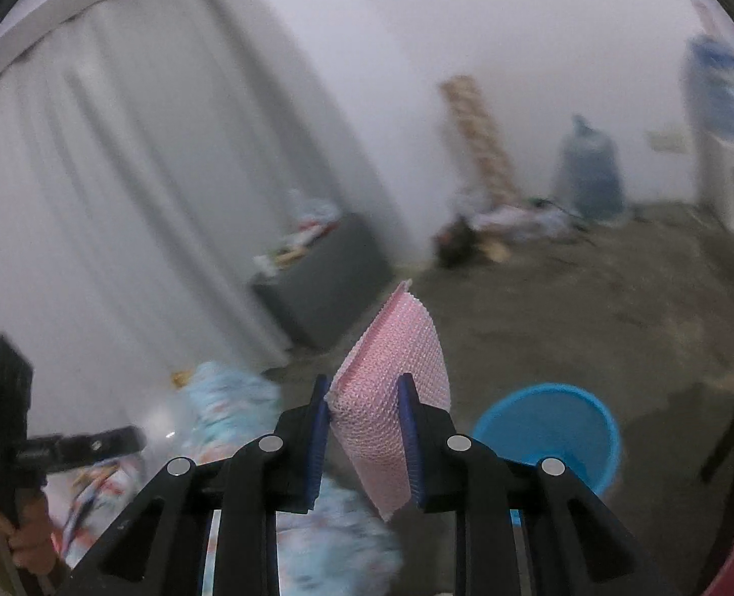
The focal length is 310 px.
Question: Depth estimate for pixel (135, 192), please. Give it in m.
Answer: approx. 0.927m

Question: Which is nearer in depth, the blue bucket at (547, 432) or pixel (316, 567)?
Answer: pixel (316, 567)

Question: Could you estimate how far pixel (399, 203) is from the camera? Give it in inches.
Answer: approx. 54.4in

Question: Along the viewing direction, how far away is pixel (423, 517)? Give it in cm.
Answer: approx. 55.9cm

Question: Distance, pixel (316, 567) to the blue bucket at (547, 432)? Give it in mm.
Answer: approx. 509mm

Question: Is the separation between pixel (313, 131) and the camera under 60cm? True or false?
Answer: false

